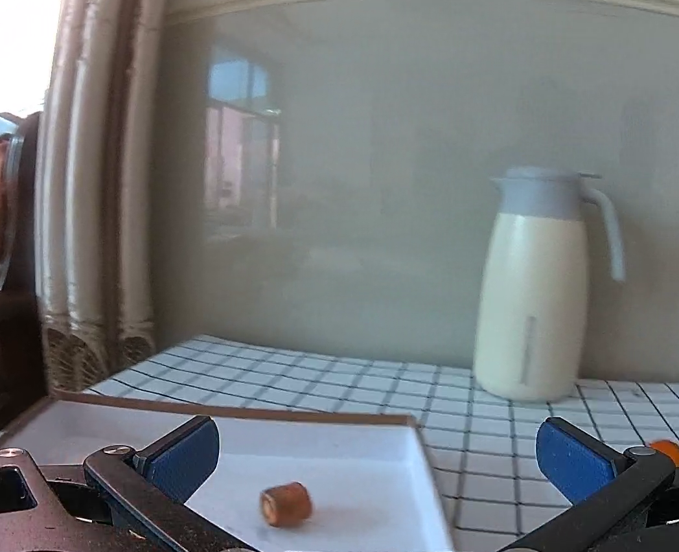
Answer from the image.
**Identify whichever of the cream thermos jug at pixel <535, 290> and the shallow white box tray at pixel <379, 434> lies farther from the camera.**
The cream thermos jug is farther.

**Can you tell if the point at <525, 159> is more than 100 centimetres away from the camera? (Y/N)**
N

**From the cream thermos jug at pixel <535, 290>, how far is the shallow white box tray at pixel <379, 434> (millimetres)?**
About 247 millimetres, straight-line.

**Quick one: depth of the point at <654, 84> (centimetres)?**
53.8 centimetres from the camera.

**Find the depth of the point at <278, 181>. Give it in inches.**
It's roughly 28.2 inches from the lens.

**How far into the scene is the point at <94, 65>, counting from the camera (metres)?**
The point at <94, 65> sits about 0.632 metres away.

